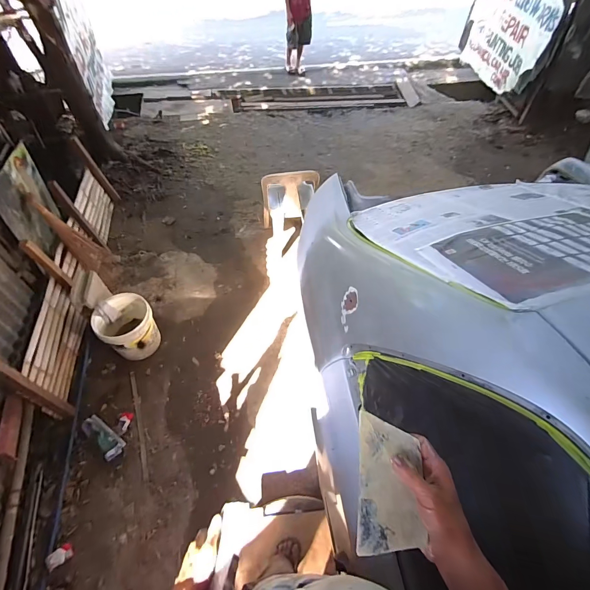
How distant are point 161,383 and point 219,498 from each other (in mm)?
719

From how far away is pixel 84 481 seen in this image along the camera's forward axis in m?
1.68

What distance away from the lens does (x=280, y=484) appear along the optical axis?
1.66 m

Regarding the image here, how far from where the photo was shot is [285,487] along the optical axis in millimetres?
1657

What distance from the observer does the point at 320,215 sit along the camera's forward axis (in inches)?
52.24

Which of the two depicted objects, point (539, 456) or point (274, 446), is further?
point (274, 446)

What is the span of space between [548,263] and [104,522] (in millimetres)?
2035

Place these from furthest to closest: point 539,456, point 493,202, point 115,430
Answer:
point 115,430, point 493,202, point 539,456

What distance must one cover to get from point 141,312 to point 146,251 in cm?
80.7

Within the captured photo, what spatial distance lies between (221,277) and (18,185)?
4.187 ft

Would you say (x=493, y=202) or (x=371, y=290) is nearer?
(x=371, y=290)

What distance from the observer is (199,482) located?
1671 mm

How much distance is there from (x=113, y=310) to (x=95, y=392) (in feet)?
1.60

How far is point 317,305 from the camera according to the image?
1.15 metres

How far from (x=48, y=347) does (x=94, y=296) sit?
35.1cm

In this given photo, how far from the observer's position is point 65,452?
1750 millimetres

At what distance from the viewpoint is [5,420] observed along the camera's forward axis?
5.061 ft

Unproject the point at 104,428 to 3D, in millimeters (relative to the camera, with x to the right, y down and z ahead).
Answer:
(-1030, 724, 1803)

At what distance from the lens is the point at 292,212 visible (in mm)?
2277

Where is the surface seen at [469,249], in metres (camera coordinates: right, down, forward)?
(0.440, -0.116, 0.842)

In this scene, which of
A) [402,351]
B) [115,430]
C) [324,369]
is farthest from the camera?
[115,430]

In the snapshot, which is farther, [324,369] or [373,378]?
[324,369]

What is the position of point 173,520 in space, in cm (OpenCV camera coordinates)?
(-57.5, 106.5, 157.9)
